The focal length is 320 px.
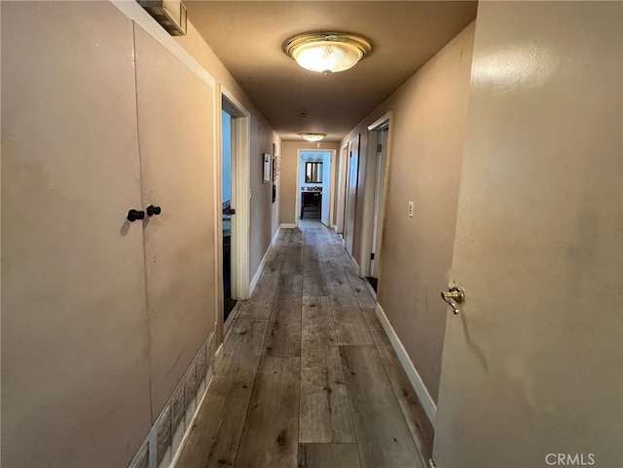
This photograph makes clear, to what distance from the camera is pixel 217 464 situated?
147 centimetres

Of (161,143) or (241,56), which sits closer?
(161,143)

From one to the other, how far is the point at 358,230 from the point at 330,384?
2616mm

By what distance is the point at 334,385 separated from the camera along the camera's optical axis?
2.05 metres

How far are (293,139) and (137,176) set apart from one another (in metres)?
6.24

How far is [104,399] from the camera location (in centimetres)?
94

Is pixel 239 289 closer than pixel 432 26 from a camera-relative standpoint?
No

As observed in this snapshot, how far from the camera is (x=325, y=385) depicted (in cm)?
205

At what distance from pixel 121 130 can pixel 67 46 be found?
0.82 ft

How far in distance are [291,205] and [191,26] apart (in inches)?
243

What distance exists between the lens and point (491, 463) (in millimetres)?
919

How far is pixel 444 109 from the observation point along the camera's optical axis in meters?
1.78

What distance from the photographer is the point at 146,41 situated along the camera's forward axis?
1087mm

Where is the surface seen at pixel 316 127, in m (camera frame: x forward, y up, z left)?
(4.91, 1.64, -0.08)

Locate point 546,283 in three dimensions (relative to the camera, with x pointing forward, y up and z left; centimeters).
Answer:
(72, -11, -53)

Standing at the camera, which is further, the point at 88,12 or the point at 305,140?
the point at 305,140

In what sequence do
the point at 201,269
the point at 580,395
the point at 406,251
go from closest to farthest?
1. the point at 580,395
2. the point at 201,269
3. the point at 406,251

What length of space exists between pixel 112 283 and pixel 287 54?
157cm

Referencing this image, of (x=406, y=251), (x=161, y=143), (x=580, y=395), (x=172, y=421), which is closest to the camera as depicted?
(x=580, y=395)

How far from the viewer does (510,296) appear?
853 millimetres

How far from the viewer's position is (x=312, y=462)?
1495 millimetres

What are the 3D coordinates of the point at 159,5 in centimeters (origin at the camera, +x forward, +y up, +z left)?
(108, 77, 51)

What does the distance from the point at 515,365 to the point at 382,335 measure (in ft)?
6.46
